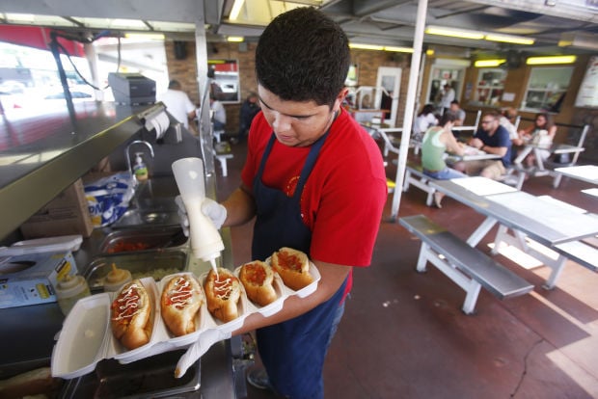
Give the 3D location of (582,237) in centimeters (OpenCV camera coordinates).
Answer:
(222, 30, 226)

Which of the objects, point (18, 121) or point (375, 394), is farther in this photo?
point (375, 394)

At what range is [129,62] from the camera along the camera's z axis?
8.96 metres

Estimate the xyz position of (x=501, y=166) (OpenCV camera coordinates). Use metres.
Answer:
(3.64, -0.60, 5.18)

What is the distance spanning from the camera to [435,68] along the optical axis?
39.1ft

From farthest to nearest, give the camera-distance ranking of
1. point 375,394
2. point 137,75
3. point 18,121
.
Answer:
point 137,75 → point 375,394 → point 18,121

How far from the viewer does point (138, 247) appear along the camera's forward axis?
197 centimetres

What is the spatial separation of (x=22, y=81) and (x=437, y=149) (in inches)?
197

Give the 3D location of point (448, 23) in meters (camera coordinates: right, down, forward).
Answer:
(2.77, -3.27, 5.34)

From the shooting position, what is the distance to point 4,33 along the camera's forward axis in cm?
397

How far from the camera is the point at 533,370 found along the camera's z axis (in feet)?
7.24

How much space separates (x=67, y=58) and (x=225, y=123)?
8482 millimetres

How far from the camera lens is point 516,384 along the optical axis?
2107 millimetres

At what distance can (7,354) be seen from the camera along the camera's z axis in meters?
1.06

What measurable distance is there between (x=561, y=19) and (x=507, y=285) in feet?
18.0

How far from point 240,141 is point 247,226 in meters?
6.22

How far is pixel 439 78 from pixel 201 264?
1352cm

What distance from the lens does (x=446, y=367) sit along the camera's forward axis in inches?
87.0

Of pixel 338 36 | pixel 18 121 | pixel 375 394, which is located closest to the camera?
pixel 338 36

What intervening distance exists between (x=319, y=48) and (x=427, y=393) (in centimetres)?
233

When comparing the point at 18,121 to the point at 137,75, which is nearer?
the point at 18,121

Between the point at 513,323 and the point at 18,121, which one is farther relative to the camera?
the point at 513,323

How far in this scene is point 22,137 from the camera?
754mm
